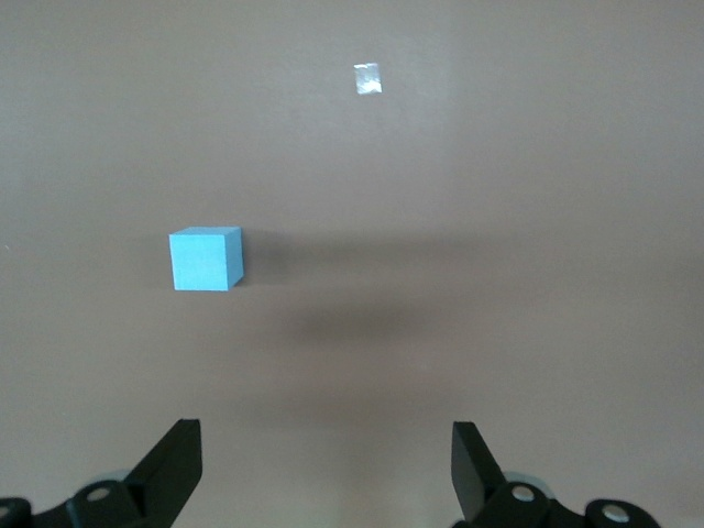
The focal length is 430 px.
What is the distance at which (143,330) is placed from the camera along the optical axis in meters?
0.539

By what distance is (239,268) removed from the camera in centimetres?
50.0

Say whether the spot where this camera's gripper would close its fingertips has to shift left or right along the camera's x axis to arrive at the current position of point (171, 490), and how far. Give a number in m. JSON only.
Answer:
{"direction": "left", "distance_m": 0.045}

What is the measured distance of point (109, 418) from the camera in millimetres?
576

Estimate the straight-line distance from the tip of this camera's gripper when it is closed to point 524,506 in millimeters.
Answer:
82

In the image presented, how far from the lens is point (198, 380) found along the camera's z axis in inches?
21.89

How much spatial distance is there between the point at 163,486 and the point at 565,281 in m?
0.494

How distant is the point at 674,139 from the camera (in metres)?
0.457

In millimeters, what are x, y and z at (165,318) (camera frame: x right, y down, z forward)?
(-239, 62, 533)

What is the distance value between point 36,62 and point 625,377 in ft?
2.553

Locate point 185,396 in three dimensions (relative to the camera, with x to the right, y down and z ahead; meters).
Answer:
(-0.226, 0.170, 0.563)

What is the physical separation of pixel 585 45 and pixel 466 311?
31.1cm

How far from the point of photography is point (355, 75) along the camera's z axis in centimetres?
44.6

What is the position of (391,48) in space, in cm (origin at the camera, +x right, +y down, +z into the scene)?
(3.7, -22.7, 43.8)

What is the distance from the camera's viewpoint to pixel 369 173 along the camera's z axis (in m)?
0.475

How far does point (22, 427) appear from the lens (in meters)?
0.584

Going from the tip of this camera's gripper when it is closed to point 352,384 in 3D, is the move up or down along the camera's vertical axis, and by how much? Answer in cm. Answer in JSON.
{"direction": "down", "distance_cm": 8.8}

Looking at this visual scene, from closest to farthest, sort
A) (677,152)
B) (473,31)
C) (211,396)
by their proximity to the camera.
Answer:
(473,31) < (677,152) < (211,396)

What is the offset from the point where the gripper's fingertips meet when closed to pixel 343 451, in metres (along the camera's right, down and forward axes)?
(-0.006, 0.188, 0.417)

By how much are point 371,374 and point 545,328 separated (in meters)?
0.224

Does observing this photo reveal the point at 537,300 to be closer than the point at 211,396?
Yes

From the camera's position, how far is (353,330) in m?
0.532

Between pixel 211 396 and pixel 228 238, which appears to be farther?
pixel 211 396

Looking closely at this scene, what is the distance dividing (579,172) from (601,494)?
0.445m

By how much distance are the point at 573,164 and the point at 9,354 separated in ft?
2.411

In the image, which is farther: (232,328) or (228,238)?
(232,328)

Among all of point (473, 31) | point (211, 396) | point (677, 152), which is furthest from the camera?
point (211, 396)
